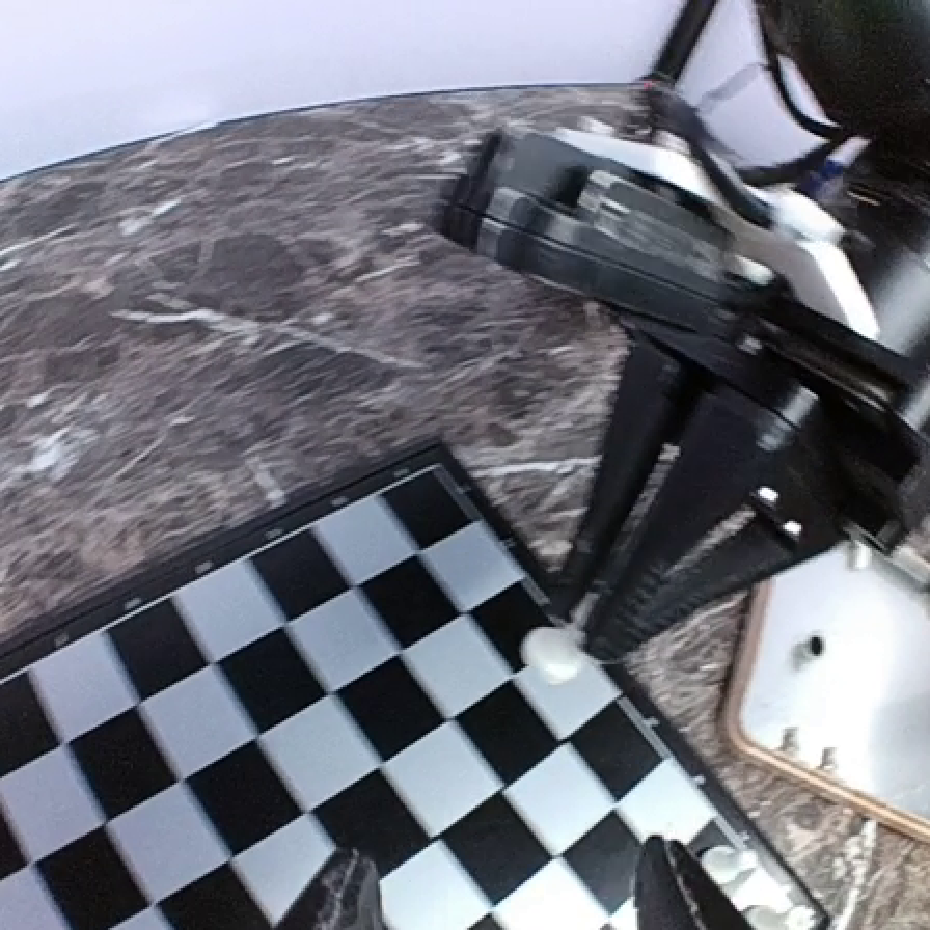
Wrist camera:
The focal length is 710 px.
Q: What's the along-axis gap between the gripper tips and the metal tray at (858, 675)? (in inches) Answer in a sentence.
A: Counting only the direction the gripper points, the metal tray at (858, 675) is ahead of the jaw tips by 8 in.
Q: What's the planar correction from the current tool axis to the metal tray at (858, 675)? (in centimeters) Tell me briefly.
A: You'd move 19 cm to the right and 13 cm down.
